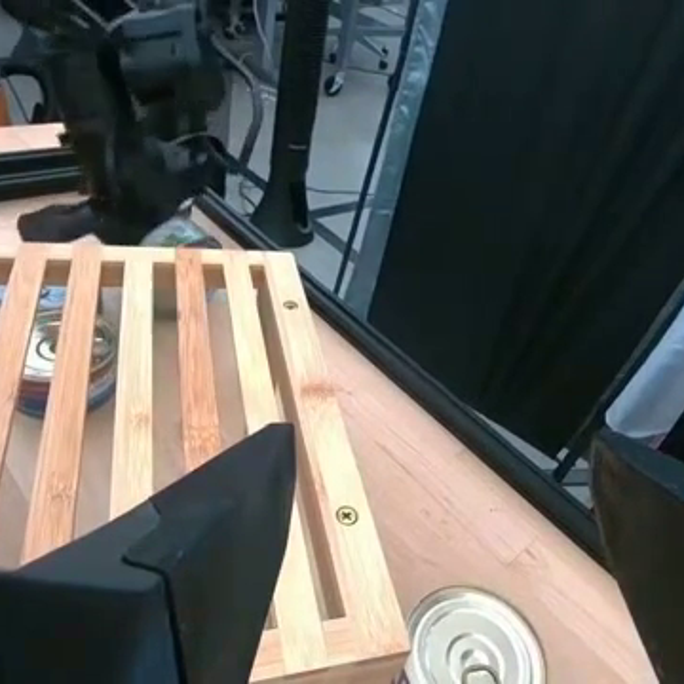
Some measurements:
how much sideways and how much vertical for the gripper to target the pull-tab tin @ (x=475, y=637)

3.6cm right, 22.1cm down

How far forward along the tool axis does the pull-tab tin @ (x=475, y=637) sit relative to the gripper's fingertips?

17.0cm

